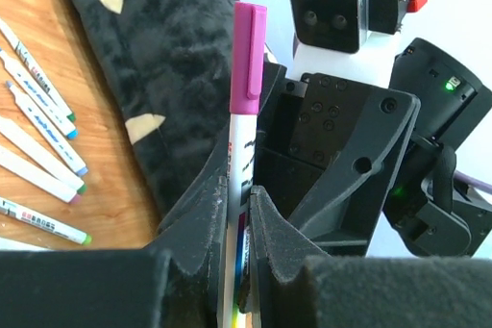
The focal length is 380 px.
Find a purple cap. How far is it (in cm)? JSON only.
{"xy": [249, 16], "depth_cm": 11.3}
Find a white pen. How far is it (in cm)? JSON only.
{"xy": [12, 38], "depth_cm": 38.6}
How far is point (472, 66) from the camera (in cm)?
66.0
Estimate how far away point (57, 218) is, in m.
0.326
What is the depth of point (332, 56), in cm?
22.2
